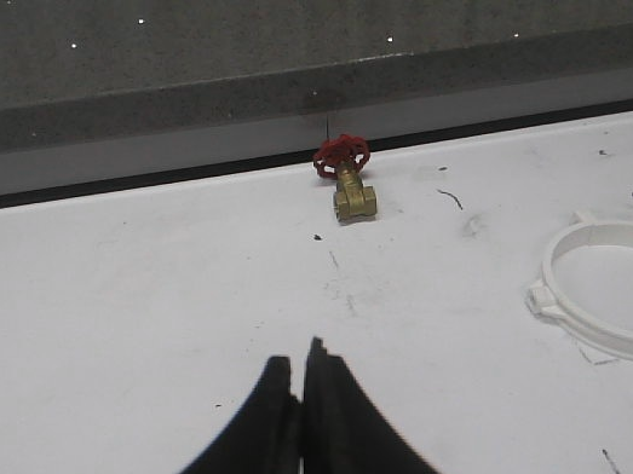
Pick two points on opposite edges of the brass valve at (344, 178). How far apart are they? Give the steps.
Real size ≈ 7.2 cm
Edges: (338, 138), (351, 217)
Apparent size = √((351 - 338)² + (217 - 138)²) = 80 px
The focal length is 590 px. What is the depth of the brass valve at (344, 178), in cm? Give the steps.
Depth = focal length × real size / apparent size = 590 × 7.2 / 80 = 53.1 cm
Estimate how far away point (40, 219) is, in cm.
53.4
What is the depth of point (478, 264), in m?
0.457
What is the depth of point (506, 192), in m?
0.519
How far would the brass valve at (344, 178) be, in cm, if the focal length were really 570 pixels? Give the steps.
Depth = focal length × real size / apparent size = 570 × 7.2 / 80 = 51.3 cm
